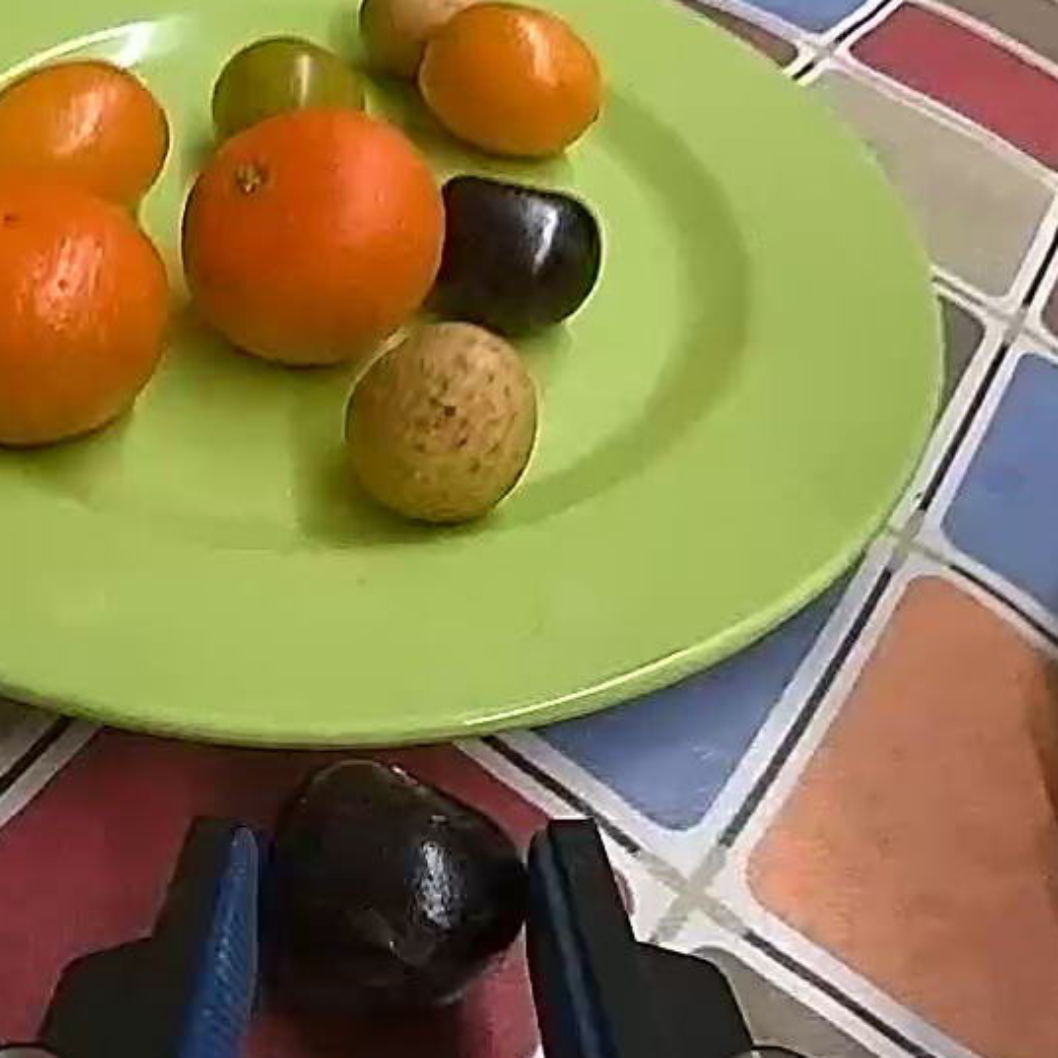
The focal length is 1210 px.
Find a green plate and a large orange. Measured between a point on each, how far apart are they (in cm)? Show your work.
Green plate: pixel (190, 572), depth ≈ 15.6 cm
Large orange: pixel (310, 217), depth ≈ 16.9 cm
Difference across the image ≈ 5.2 cm
Depth difference = 16.9 − 15.6 = 1.3 cm
Distance = √(difference across the image² + depth difference²) = √(5.2² + 1.3²) = 5.4 cm
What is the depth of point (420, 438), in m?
0.16
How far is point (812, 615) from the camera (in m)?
0.18
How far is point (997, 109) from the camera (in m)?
0.29
